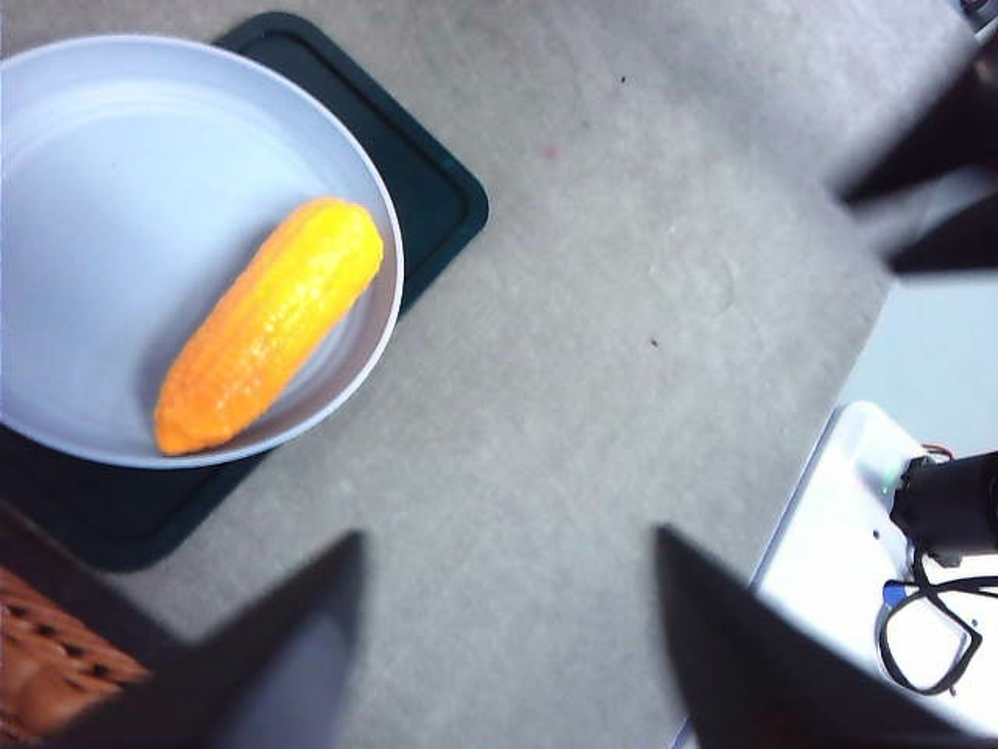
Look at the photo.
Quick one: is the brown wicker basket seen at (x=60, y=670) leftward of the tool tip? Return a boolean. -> True
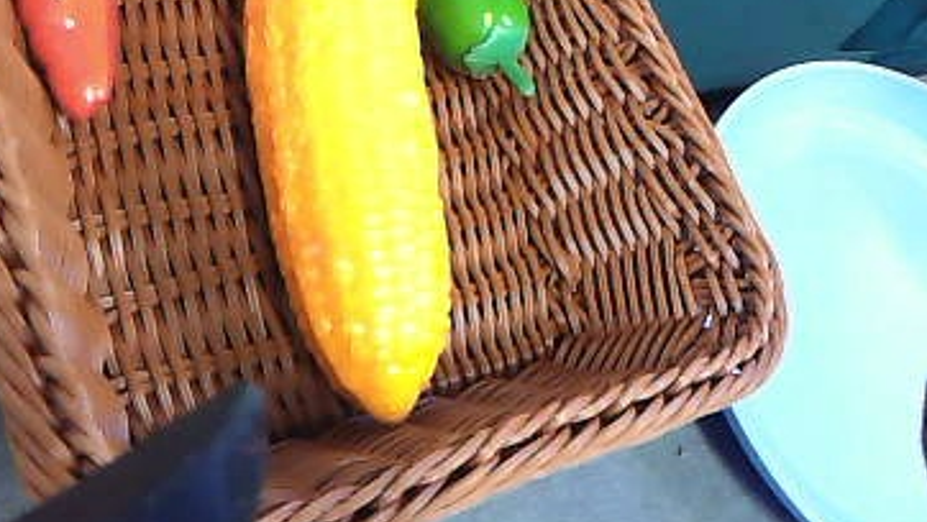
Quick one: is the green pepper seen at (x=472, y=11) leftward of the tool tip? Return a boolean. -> True
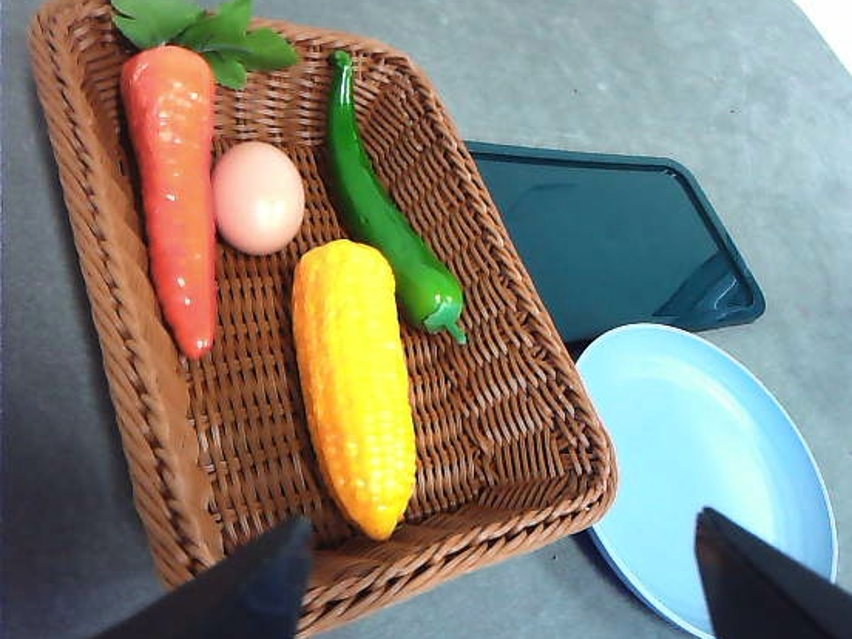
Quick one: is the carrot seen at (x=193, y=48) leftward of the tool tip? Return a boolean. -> True
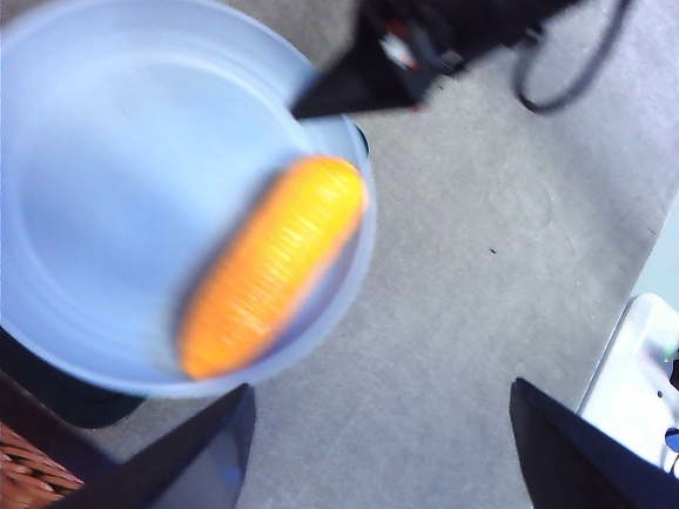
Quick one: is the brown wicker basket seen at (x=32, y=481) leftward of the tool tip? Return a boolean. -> True
